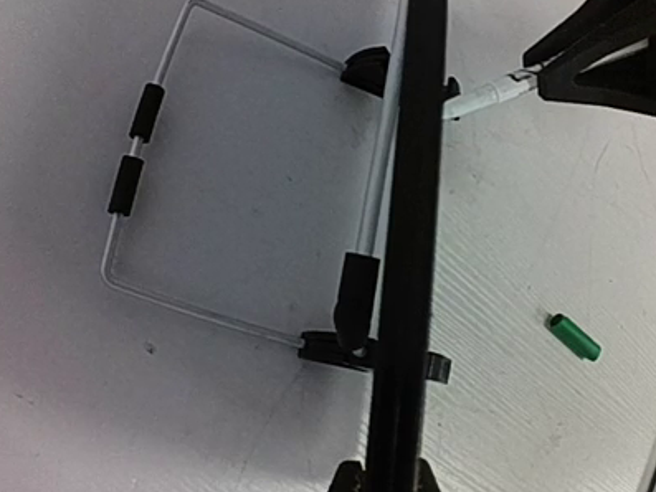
(1) How far into the scene is the point at (432, 104), counting from the camera? Reply in plain English.
Solution: From the look of it, the point at (432, 104) is 67mm from the camera.
(2) Judging from the image, how far is the point at (90, 124) from the point at (286, 311)? Reply in plain English.
Solution: Measured point to point, the point at (90, 124) and the point at (286, 311) are 130mm apart.
(3) Would you say the point at (180, 273) or the point at (615, 85) is farther from the camera? Reply in plain English.
Solution: Of the two, the point at (180, 273) and the point at (615, 85), the farther is the point at (180, 273).
(4) what is distance of the point at (286, 311) to the camera
Reply in plain English.
Solution: The camera is separated from the point at (286, 311) by 269mm.
(5) Estimate depth: the point at (152, 302). Reply in plain English.
Solution: The point at (152, 302) sits 243mm from the camera.
(6) Straight-line distance, the point at (615, 85) to the point at (152, 302)? Reply in plain English.
Solution: A straight line from the point at (615, 85) to the point at (152, 302) would be 227mm long.
